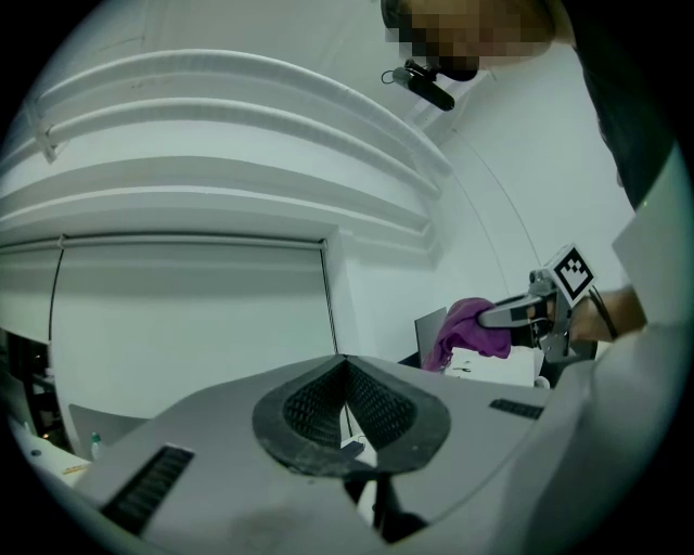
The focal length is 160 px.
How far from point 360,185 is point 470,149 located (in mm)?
1303

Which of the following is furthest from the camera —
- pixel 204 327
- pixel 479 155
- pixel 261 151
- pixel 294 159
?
pixel 479 155

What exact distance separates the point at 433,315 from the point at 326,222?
773mm

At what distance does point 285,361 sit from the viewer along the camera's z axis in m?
0.743

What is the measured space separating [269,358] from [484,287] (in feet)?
5.196

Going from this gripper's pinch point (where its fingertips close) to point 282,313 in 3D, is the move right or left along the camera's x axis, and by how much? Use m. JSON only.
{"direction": "left", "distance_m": 0.340}

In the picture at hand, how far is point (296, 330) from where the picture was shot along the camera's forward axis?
82.6cm

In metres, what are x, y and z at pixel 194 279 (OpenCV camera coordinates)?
(-0.729, 0.015, 0.624)

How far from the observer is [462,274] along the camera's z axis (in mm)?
1250

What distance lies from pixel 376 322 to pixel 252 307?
65.4 cm

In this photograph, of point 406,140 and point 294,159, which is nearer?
point 406,140

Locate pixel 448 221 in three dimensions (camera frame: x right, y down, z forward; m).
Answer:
(0.964, -0.514, 1.353)

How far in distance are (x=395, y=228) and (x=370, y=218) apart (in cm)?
27.0

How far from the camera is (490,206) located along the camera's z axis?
1054mm

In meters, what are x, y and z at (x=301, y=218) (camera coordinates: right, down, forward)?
(-0.227, -0.299, 0.804)

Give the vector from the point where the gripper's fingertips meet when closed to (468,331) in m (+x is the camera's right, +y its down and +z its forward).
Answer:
(0.172, 0.027, 0.090)

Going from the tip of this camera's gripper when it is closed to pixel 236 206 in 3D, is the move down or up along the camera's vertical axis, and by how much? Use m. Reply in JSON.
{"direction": "up", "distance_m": 0.372}

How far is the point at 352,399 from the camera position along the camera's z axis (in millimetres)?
91

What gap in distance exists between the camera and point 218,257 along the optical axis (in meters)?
0.716

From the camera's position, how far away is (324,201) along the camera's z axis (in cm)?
94.2

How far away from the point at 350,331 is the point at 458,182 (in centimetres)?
164.7

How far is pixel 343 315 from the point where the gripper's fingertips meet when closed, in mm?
779

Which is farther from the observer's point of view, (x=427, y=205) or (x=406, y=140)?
(x=427, y=205)

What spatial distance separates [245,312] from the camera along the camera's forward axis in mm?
717

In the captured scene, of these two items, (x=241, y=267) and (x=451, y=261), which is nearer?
(x=241, y=267)

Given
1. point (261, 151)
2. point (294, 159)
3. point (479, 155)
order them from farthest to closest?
point (479, 155), point (294, 159), point (261, 151)

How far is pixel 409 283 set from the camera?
114.0 cm
